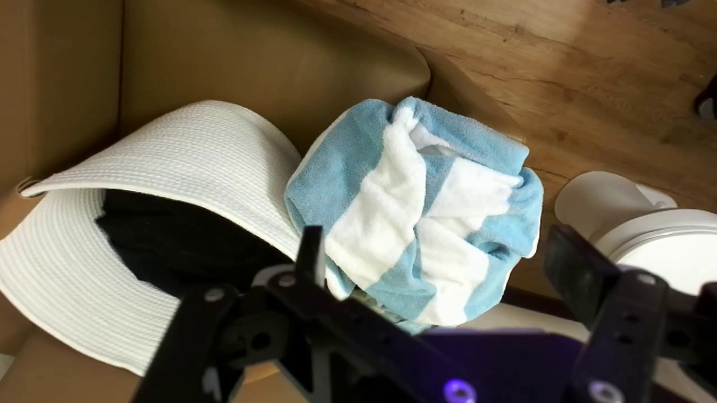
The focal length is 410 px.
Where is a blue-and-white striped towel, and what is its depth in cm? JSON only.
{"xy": [414, 185], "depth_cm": 53.4}
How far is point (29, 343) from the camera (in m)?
0.700
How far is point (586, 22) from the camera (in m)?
1.182
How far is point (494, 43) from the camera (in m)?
1.202
